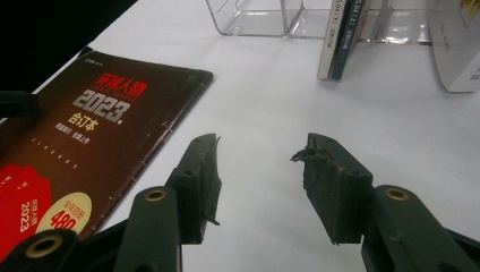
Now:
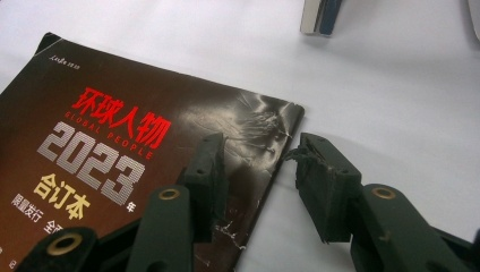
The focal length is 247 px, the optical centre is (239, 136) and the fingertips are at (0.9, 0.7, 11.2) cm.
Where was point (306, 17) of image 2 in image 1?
[321, 68]
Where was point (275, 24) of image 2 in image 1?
[298, 72]
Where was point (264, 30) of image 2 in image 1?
[289, 76]
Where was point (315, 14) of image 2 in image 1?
[328, 65]
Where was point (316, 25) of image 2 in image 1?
[329, 73]
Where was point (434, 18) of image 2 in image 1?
[413, 71]
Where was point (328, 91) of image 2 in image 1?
[338, 118]
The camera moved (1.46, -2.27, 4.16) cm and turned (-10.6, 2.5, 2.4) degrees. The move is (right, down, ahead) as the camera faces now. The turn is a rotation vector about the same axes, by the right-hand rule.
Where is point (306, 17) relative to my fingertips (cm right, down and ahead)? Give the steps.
Match in image 1: (321, 68)
Lens distortion: small
With the camera's turn undone = (321, 68) rotated by (10.6, -2.5, -2.4) degrees = (311, 13)
Shift in x = 311 - 306 = 5 px, too small to triangulate
Estimated depth ≈ 12.6 cm
Right of the camera = (x - centre x) · depth / focal length = (306 - 239) · 12.6 / 247 = 3.4 cm
Down from the camera = (y - centre y) · depth / focal length = (17 - 136) · 12.6 / 247 = -6.1 cm
From the fingertips = (right, down, depth) - fingertips = (3.4, -6.1, 12.6) - (0.9, 0.7, 11.2) = (2.5, -6.8, 1.4) cm
Would the fingertips close on that exact spot? no
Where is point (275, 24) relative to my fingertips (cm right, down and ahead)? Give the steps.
Match in image 1: (298, 72)
Lens distortion: small, but there's too little parallax to triangulate reliably
Estimated depth ≈ 14.8 cm
Right of the camera = (x - centre x) · depth / focal length = (275 - 239) · 14.8 / 247 = 2.2 cm
Down from the camera = (y - centre y) · depth / focal length = (24 - 136) · 14.8 / 247 = -6.7 cm
From the fingertips = (right, down, depth) - fingertips = (2.2, -6.7, 14.8) - (0.9, 0.7, 11.2) = (1.3, -7.4, 3.6) cm
Would the fingertips close on that exact spot? no
